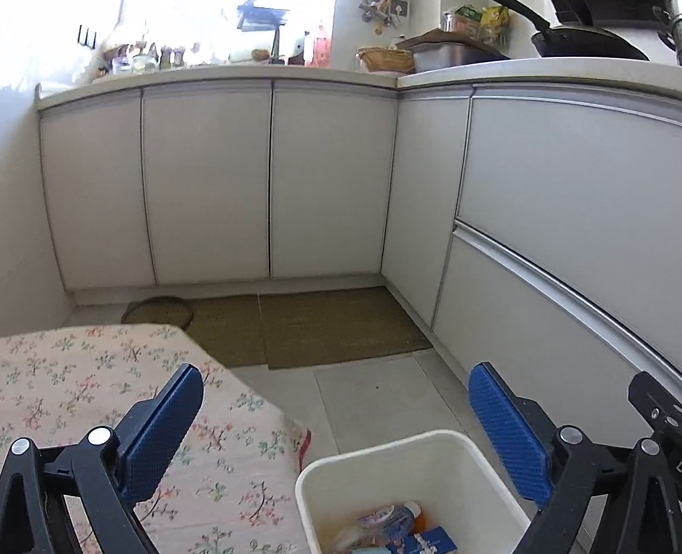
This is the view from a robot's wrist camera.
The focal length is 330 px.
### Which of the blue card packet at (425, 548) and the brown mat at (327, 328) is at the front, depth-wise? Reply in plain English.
Of the blue card packet at (425, 548) and the brown mat at (327, 328), nearest the camera position is the blue card packet.

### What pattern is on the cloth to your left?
Small flowers and leaves

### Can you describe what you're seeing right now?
I see a kitchen with pale cabinets and a cluttered counter, brown mats on a tiled floor, a patterned cloth and an open bin between my gripper's blue-padded fingers.

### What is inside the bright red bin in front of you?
The bin is white, not red, and it has a few discarded packets and containers in it.

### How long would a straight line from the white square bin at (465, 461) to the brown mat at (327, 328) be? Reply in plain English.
In the real scene, the white square bin at (465, 461) and the brown mat at (327, 328) are separated by 68.7 centimetres, point to point.

